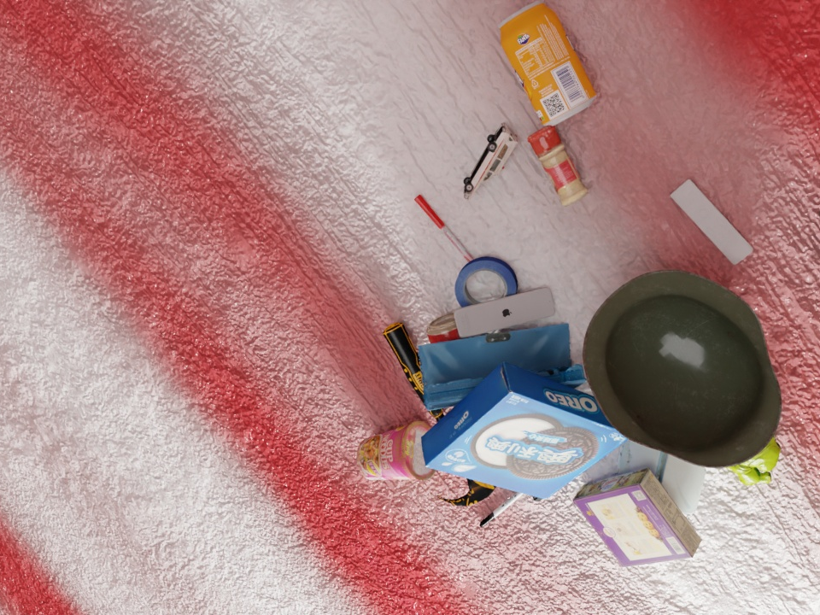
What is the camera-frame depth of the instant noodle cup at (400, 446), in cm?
128.1
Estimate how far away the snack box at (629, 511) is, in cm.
120.1
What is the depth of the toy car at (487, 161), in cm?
109.3
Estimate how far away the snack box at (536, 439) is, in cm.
112.0
